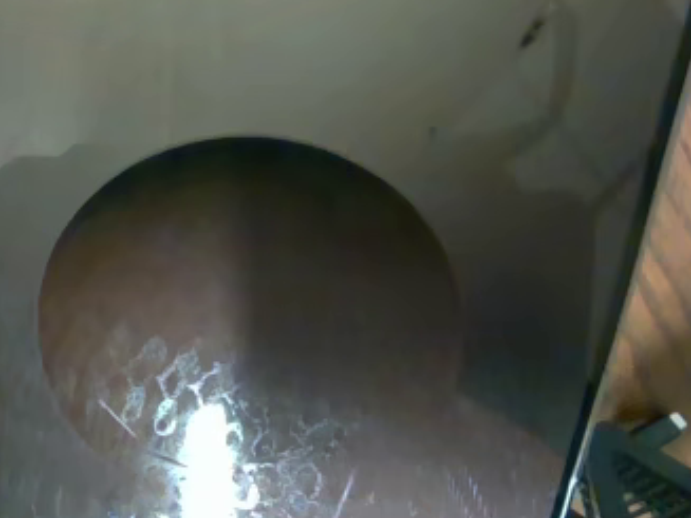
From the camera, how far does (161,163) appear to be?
0.066 meters

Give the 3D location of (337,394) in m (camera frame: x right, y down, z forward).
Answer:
(-0.001, 0.015, 0.077)

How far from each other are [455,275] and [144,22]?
3.9 centimetres

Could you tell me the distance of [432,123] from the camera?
0.066 metres

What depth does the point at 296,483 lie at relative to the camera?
0.081 m

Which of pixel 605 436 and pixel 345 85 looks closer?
pixel 345 85

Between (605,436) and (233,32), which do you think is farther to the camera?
(605,436)

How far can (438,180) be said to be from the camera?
0.224 feet

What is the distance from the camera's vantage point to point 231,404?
7.6 centimetres

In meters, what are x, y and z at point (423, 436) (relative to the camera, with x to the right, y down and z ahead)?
(0.009, 0.021, 0.080)

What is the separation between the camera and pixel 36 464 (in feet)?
0.253

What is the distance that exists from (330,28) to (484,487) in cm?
5.5

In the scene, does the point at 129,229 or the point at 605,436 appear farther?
the point at 605,436

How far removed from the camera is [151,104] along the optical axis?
6.4 cm

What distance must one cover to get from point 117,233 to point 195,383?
1.9 cm

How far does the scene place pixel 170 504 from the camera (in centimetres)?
8.1

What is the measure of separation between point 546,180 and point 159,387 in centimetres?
4.6

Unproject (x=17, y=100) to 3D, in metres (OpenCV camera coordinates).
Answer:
(-0.031, -0.015, 0.063)

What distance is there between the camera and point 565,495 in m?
0.086
